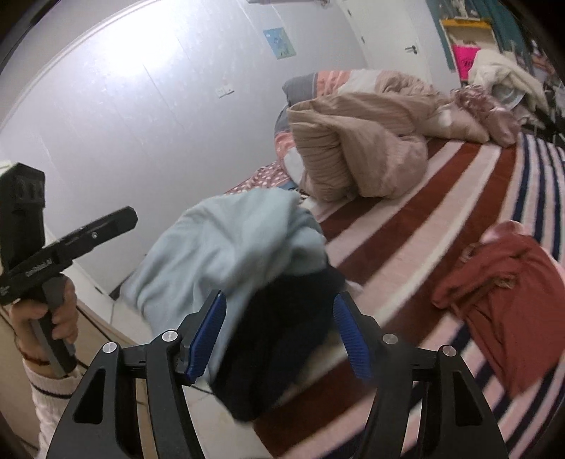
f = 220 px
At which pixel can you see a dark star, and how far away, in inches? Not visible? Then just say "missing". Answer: missing
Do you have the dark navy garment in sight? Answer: Yes
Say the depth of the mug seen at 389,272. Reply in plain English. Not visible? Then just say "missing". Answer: missing
